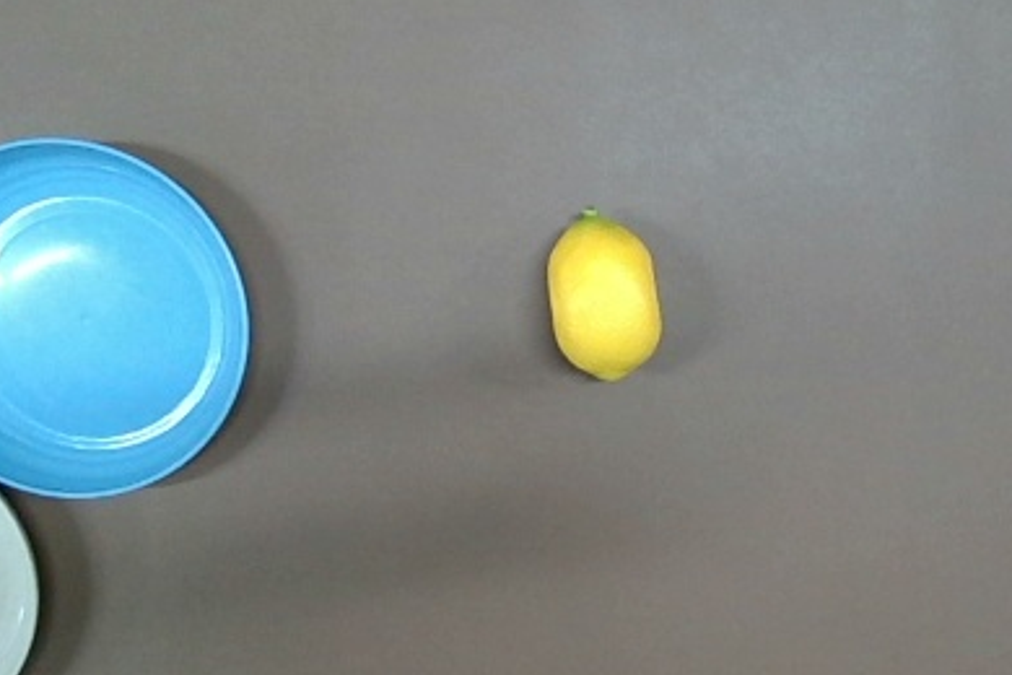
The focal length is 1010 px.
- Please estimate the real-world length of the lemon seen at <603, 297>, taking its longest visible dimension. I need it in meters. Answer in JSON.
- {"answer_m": 0.094}
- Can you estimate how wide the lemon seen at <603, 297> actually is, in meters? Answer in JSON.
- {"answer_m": 0.058}
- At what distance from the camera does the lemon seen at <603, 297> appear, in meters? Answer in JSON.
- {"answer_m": 0.515}
